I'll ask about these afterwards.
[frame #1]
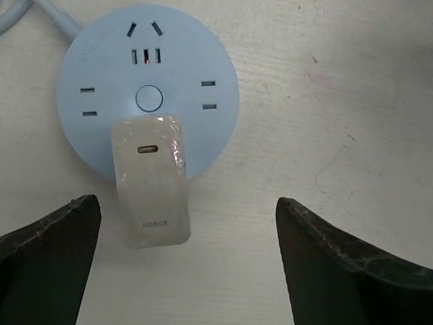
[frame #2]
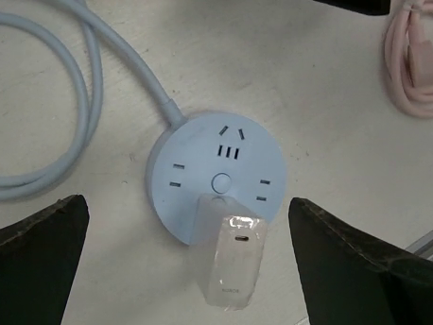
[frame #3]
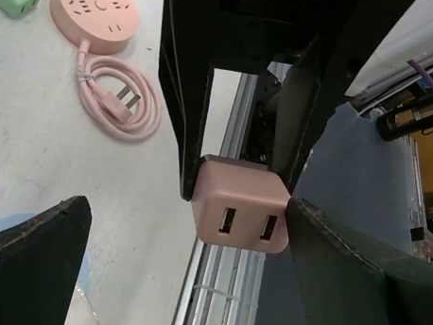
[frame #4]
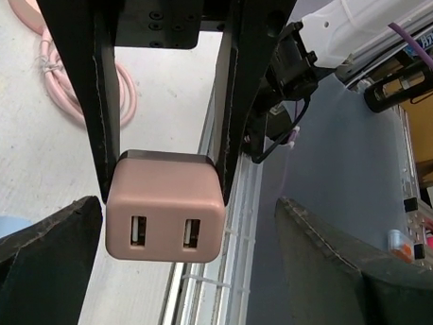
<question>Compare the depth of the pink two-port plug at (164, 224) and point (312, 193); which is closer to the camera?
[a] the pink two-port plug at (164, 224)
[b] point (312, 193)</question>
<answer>a</answer>
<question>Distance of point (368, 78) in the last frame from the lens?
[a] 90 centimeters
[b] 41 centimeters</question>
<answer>a</answer>
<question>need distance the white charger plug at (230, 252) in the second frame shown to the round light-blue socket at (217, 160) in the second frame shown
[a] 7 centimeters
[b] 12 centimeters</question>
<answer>a</answer>
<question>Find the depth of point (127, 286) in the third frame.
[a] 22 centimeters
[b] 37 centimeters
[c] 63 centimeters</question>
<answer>b</answer>
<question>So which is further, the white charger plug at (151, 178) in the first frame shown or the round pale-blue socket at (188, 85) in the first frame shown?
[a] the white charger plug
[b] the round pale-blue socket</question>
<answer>b</answer>
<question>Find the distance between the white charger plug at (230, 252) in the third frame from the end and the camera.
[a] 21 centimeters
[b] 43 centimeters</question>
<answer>a</answer>
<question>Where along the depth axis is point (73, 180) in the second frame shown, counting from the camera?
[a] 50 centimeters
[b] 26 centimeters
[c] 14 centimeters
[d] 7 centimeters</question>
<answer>b</answer>
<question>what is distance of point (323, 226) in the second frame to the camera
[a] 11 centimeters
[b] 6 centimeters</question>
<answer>a</answer>
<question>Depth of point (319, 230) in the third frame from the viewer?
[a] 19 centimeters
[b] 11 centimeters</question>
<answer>b</answer>
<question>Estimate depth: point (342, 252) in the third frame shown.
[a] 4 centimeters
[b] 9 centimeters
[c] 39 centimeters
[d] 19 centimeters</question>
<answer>b</answer>
